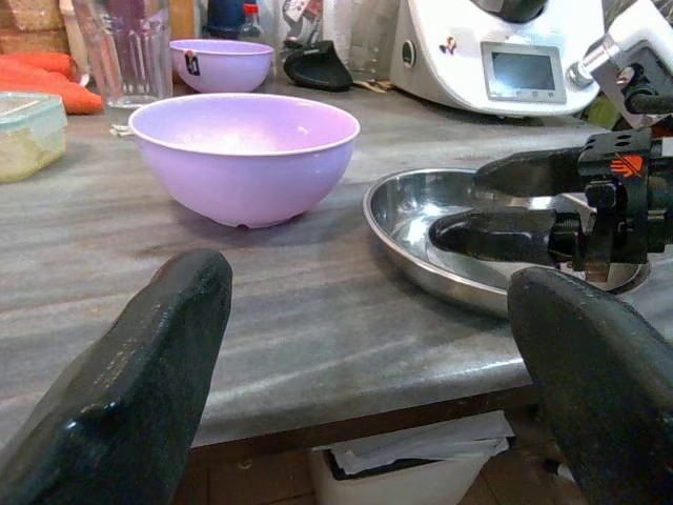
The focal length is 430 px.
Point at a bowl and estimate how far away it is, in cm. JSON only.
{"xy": [248, 160], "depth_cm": 21.4}
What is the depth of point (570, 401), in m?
0.08
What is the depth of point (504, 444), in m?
0.68
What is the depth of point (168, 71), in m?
0.40
